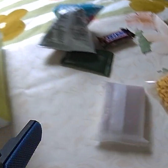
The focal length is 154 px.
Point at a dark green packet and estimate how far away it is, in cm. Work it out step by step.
Location: (89, 60)
Edges: (65, 53), (111, 65)
Size in the image = √((111 − 65)² + (65 − 53)²) = 48 px
True size ≈ 9.5 cm
Depth = focal length × true size ÷ size in the image = 154 × 9.5 ÷ 48 = 30.5 cm
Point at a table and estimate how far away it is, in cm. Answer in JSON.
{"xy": [69, 162], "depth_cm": 20.2}
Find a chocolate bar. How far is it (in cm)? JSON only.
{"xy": [116, 37], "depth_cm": 30.9}
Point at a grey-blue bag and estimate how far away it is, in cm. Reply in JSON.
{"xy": [69, 31], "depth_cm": 26.0}
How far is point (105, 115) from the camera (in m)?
0.213
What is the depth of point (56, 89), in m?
0.260
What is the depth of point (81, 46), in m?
0.275
